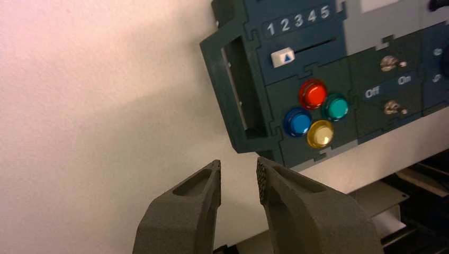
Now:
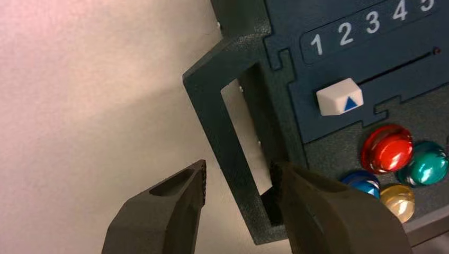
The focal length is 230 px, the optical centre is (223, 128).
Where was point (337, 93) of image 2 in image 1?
[281, 53]
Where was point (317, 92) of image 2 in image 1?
[271, 54]
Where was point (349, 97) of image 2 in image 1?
[286, 54]
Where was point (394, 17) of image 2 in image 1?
[309, 19]
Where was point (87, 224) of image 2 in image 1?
[111, 163]
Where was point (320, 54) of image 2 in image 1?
[272, 34]
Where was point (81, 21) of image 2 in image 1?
[129, 15]
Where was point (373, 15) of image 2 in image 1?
[298, 17]
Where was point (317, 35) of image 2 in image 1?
[271, 24]
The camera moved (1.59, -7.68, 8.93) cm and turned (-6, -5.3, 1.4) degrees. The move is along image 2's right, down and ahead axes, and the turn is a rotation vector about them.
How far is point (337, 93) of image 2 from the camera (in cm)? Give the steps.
Same point in image 1: (281, 53)
Lens distortion: small
With the camera's turn undone = (281, 53) rotated by (6, 5.3, -1.4) degrees = (305, 21)
Parallax in y = 21 - 93 = -72 px
Pixels from centre = 21 - 128 = -107 px
Depth = (focal length * move down - pixels from centre * move ahead) / parallax = (230 * (-7.68) - (-107) * 8.93) / (-72) = (-1766.4 - (-955.51)) / (-72) = -810.89 / (-72) = 11.3 cm
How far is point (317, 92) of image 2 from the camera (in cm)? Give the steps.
Same point in image 1: (271, 54)
Lens distortion: small
With the camera's turn undone = (271, 54) rotated by (6, 5.3, -1.4) degrees = (294, 23)
Parallax in y = 23 - 92 = -69 px
Pixels from centre = 23 - 128 = -105 px
Depth = (focal length * move down - pixels from centre * move ahead) / parallax = (230 * (-7.68) - (-105) * 8.93) / (-69) = (-1766.4 - (-937.65)) / (-69) = -828.75 / (-69) = 12.0 cm
